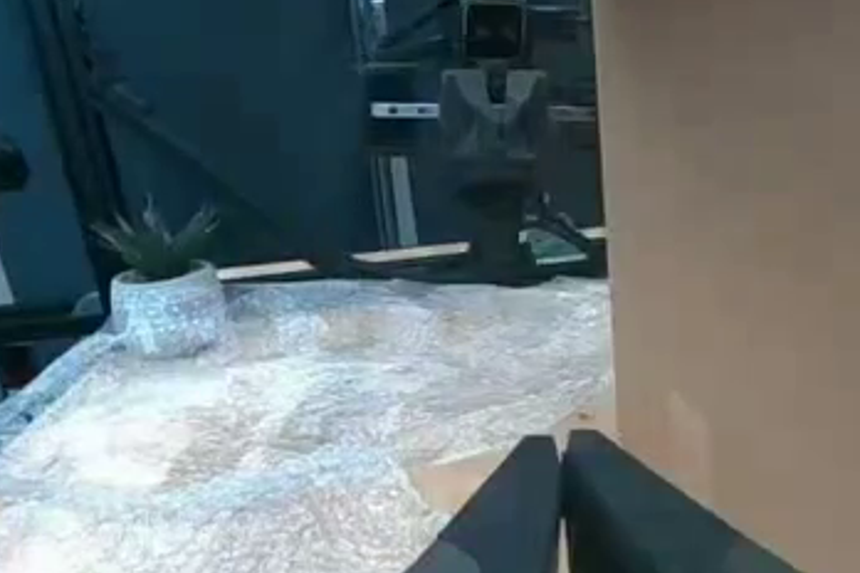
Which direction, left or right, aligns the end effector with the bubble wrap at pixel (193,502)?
Easy: left.

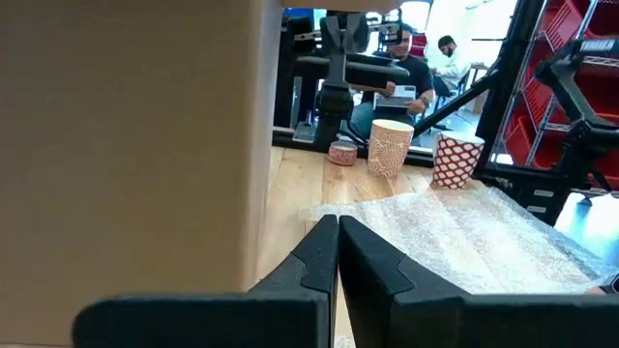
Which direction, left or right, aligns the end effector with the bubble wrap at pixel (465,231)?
Easy: right.

